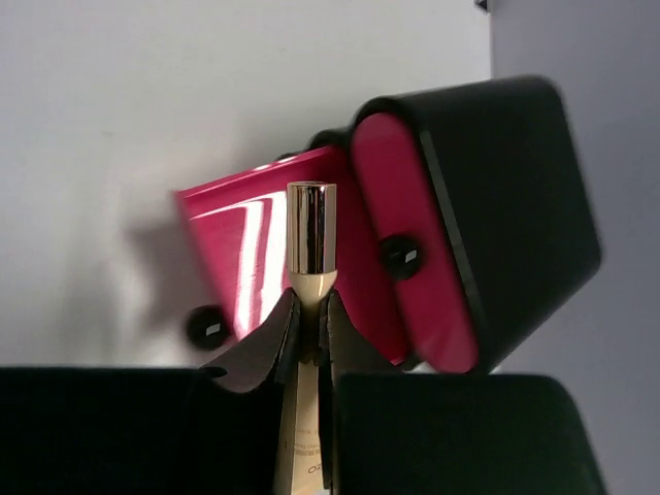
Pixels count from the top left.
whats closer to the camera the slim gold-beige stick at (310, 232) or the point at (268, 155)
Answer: the slim gold-beige stick at (310, 232)
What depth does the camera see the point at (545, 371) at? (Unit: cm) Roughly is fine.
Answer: 50 centimetres
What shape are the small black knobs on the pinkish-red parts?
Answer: Round
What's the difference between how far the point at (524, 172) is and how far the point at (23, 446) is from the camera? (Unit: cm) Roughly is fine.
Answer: 26 centimetres
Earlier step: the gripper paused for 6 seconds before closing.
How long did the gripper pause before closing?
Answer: The gripper paused for 6 seconds before closing.
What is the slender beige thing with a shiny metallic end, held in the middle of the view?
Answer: It is a slim stick-like object, possibly a brush or pen, with a shiny metallic tip.
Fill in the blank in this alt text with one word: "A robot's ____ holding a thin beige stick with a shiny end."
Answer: Gripper
